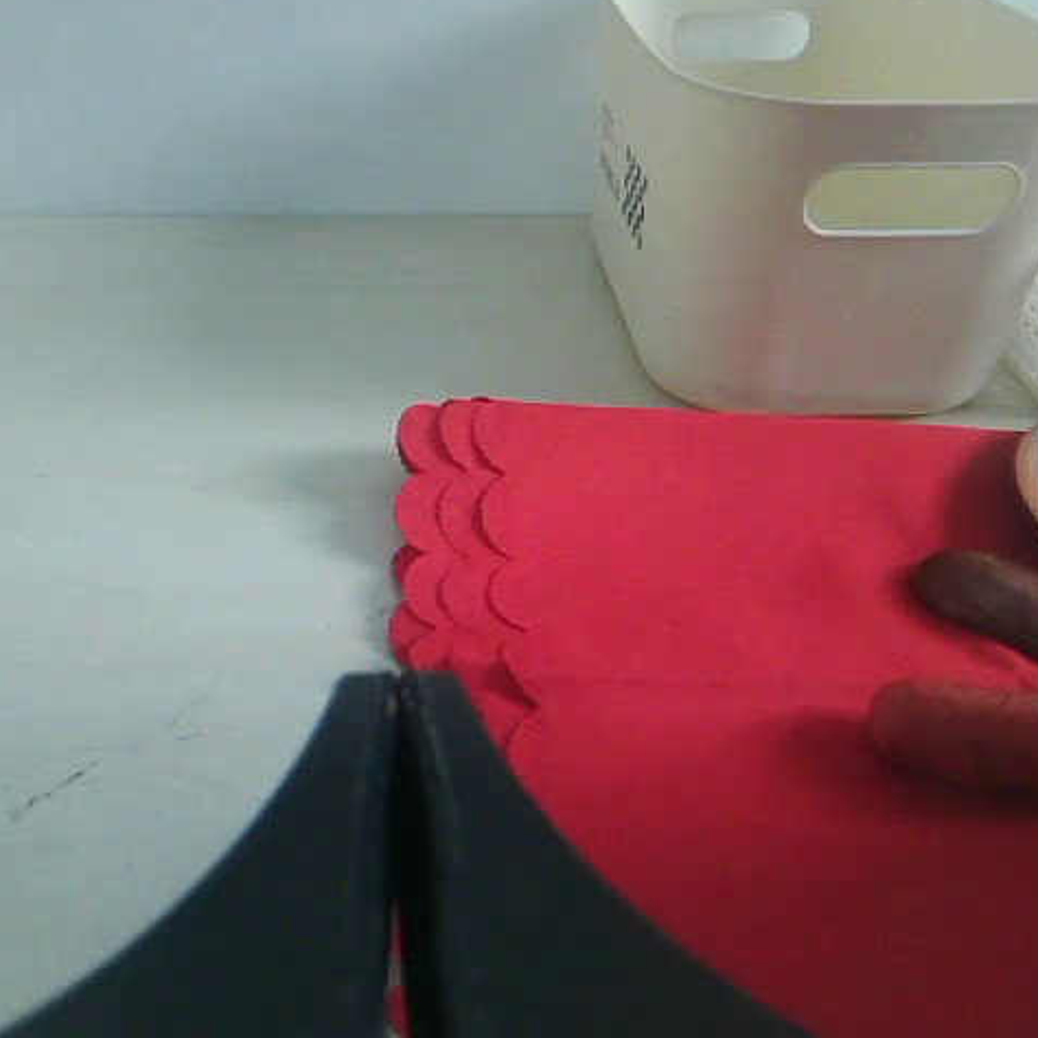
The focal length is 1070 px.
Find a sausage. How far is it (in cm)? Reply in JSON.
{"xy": [966, 736], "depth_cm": 30.3}
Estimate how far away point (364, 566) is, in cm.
40.2
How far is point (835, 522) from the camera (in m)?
0.412
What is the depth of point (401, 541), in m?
0.414
